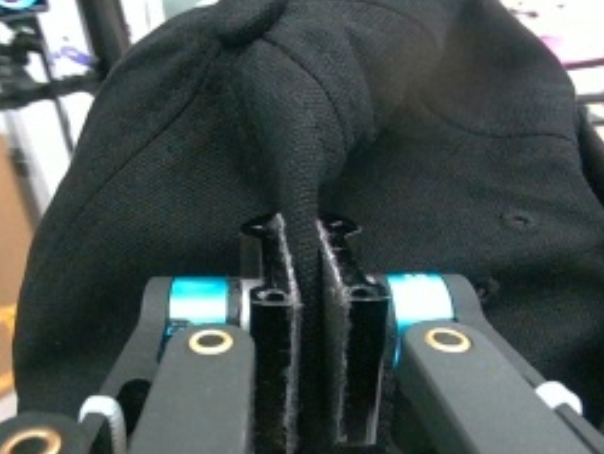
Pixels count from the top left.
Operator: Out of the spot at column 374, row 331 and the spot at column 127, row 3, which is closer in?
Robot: Pretty sure it's the spot at column 374, row 331.
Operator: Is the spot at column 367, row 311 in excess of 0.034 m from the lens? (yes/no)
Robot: Yes.
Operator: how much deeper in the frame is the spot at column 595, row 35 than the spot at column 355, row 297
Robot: Just about 1.31 m.
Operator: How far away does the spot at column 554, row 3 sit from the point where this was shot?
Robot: I'd say 1.41 m.
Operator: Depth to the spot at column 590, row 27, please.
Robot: I'd say 1.39 m.
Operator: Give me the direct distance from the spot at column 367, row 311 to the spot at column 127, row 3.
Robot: Straight line: 1.33 m.
